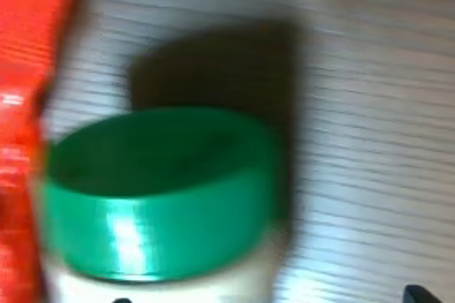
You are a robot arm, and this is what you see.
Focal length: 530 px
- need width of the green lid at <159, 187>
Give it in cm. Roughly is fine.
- Approximately 6 cm
